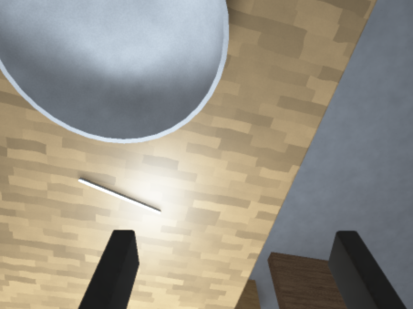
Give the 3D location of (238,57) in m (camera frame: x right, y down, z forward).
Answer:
(0.023, -0.069, 0.217)

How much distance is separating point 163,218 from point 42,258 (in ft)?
0.446

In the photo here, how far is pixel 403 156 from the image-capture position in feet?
4.314

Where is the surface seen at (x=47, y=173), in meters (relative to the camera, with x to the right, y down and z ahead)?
(-0.135, 0.017, 0.260)

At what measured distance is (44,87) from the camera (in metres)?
0.203

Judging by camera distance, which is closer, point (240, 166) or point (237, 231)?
point (240, 166)

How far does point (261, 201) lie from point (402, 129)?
1.260 meters

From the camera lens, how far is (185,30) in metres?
0.202

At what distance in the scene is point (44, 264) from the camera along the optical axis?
0.311m

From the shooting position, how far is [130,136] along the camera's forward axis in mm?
207

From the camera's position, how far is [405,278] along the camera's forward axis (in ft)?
5.624

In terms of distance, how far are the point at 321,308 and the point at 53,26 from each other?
151.0 centimetres

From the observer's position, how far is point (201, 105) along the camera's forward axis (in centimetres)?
19.5

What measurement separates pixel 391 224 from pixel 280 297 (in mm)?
708

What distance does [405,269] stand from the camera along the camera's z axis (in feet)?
5.496
